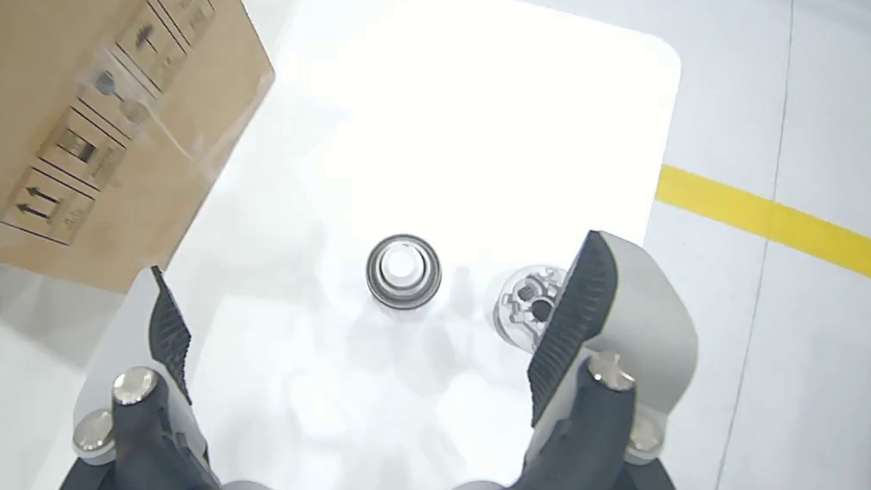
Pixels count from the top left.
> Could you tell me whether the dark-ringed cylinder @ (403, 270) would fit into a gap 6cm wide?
yes
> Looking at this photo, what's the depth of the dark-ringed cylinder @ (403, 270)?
The z-distance from the camera to the dark-ringed cylinder @ (403, 270) is 8.9in.
